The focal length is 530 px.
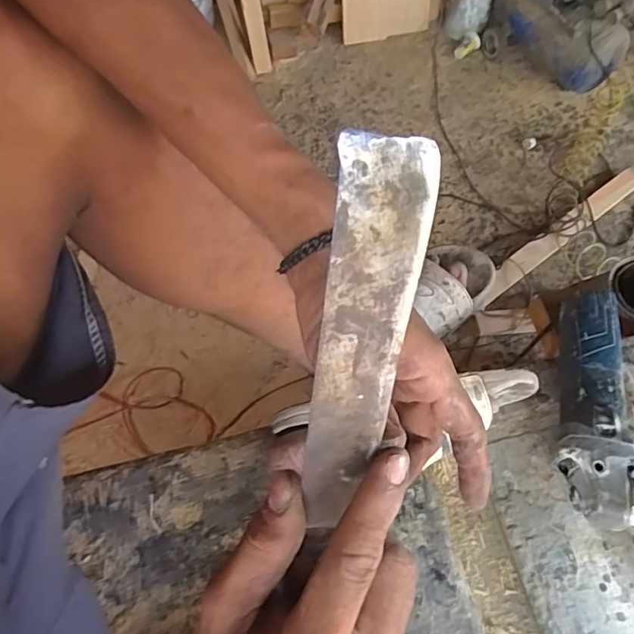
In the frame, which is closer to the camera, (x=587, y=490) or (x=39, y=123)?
(x=39, y=123)

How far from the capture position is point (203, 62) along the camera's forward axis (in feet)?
0.841

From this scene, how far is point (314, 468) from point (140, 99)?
19.3 cm

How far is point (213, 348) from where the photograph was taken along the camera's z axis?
4.889 feet

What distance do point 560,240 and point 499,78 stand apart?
0.868 metres

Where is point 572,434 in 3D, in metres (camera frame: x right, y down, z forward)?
(0.245, 0.113, 0.490)

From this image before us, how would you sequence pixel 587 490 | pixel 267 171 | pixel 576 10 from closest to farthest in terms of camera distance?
pixel 267 171 → pixel 587 490 → pixel 576 10

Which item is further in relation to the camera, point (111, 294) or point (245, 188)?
point (111, 294)

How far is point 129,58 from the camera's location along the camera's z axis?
0.253 m

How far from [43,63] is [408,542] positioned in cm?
47.7

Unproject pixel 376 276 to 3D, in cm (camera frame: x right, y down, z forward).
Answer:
(1.9, -1.2, 16.2)

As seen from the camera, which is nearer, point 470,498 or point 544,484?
point 470,498

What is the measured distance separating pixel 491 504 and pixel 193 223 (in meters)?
0.403

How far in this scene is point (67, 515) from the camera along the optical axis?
1.804 feet

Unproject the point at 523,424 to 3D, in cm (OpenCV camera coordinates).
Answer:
(22.8, 11.8, 56.6)

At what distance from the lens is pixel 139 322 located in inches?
60.50

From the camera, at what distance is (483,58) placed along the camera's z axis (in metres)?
2.046

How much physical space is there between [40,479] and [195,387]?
1087 mm

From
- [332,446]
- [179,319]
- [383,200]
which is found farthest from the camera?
[179,319]

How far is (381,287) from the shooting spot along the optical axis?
0.164 meters

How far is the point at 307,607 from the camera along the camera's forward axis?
0.192 metres

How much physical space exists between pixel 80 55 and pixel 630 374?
599 millimetres

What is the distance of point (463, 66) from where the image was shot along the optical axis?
2.038 m
